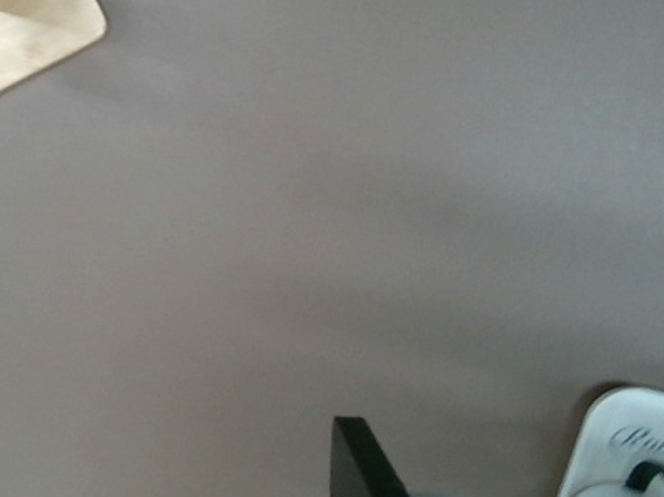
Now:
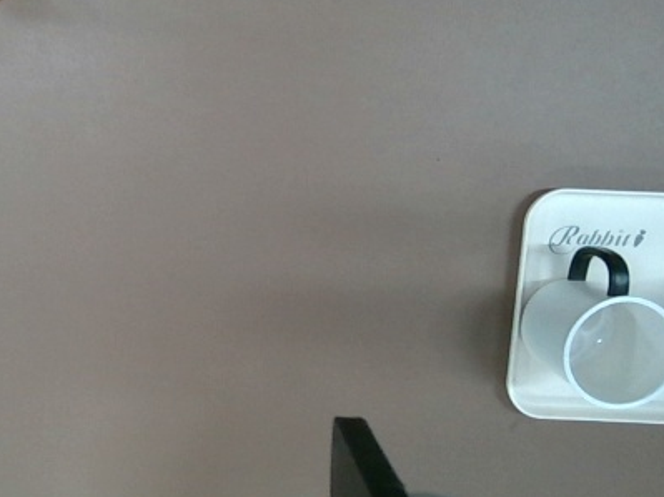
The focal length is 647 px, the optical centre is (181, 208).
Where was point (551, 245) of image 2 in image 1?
[613, 442]
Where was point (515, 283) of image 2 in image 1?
[562, 474]
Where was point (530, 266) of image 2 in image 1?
[585, 459]
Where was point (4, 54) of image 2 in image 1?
[50, 124]
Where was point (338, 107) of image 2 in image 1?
[403, 249]
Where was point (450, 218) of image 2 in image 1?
[503, 391]
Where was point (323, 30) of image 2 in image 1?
[403, 163]
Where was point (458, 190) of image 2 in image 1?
[519, 363]
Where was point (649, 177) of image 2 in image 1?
out of view
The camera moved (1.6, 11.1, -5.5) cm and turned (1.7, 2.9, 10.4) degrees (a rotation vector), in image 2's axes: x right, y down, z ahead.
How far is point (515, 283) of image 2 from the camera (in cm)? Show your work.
Match in image 1: (562, 474)
Lens distortion: small
Without the rotation = (562, 474) rotated by (-1.7, -2.9, -10.4) degrees = (565, 419)
Parallax in y = 419 − 283 = 136 px
Pixels from centre = 419 − 208 = 211 px
Depth = (focal length × move down − pixels from centre × move ahead) ÷ parallax = (647 × 11.1 − 211 × (-5.5)) ÷ 136 = (7181.7 − (-1160.5)) ÷ 136 = 8342.2 ÷ 136 = 61.3 cm
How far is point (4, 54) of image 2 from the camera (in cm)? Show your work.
Match in image 1: (50, 124)
Lens distortion: small
Without the rotation = (50, 124) rotated by (-1.7, -2.9, -10.4) degrees = (5, 171)
Parallax in y = 171 − 54 = 117 px
Pixels from centre = 171 − 208 = -37 px
Depth = (focal length × move down − pixels from centre × move ahead) ÷ parallax = (647 × 11.1 − (-37) × (-5.5)) ÷ 117 = (7181.7 − 203.5) ÷ 117 = 6978.2 ÷ 117 = 59.6 cm
